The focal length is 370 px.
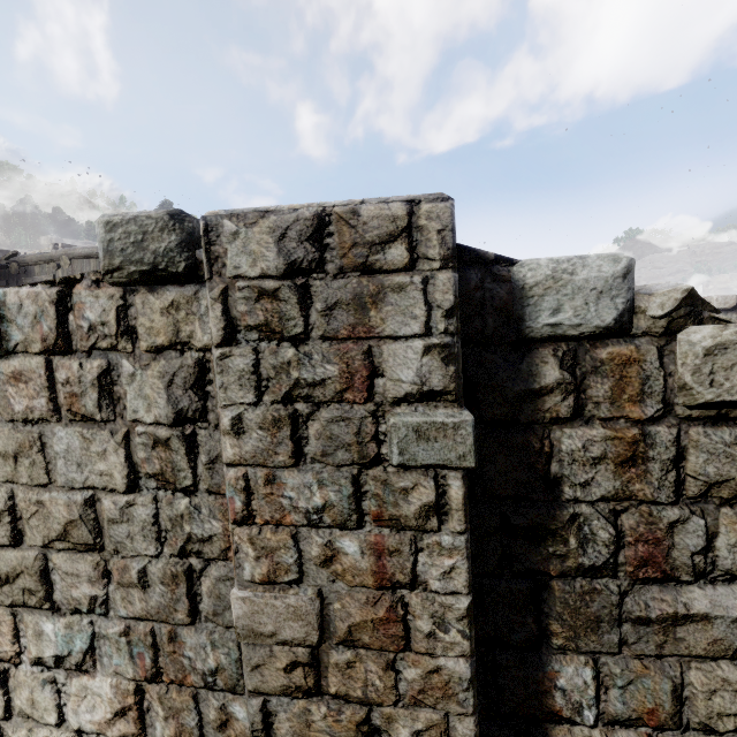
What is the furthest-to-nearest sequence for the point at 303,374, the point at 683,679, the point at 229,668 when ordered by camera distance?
the point at 229,668 → the point at 683,679 → the point at 303,374

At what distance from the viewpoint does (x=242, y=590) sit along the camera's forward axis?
2.05 metres

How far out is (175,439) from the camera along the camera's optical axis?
2.46 meters

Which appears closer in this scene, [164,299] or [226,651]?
[164,299]

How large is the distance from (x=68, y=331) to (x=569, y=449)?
331cm

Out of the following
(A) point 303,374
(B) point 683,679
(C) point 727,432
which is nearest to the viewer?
(A) point 303,374

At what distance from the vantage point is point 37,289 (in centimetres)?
250

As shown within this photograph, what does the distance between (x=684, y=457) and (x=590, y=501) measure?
1.85 feet

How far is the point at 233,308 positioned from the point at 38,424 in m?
1.89

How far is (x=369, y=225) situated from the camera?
1.80m

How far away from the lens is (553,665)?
2275 mm

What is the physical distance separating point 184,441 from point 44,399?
3.54 ft

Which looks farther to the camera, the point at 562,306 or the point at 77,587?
the point at 77,587

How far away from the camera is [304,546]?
1.98 meters

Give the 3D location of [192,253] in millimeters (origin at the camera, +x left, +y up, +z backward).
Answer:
(1103, 720, -2314)

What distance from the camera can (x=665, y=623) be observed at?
2.17 m

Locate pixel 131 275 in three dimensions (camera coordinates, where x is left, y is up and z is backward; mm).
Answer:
(1508, 591, -2348)

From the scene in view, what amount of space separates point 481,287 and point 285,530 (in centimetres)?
175

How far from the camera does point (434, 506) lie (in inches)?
73.9

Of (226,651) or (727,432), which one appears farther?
(226,651)

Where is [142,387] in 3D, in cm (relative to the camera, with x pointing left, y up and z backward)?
(151, -13, -246)

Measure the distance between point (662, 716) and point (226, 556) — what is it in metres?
2.87

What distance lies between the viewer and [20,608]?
2748mm
